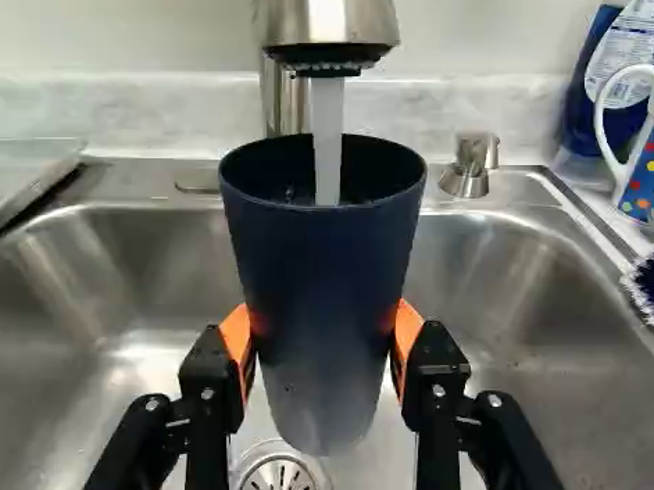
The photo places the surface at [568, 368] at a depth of twelve inches.
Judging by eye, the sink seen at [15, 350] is twelve inches from the camera.
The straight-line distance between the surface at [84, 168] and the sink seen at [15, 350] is nine inches.
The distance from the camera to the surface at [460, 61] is sixteen inches.
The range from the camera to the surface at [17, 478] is eleven inches.
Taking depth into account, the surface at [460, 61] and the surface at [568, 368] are fourteen inches apart.
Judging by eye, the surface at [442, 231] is fourteen inches from the camera.
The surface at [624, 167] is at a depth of thirteen inches.
